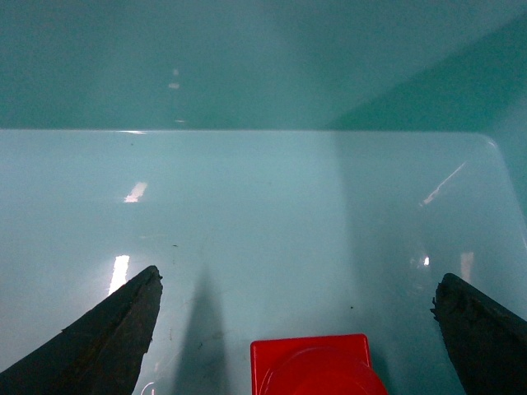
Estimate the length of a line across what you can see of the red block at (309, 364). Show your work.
Physical size: about 3.3 cm
Endpoints: (251, 364), (371, 364)
Apparent size = 371 - 251 = 120 px
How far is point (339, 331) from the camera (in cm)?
12.0
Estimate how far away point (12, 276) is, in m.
0.126
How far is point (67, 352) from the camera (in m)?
0.066
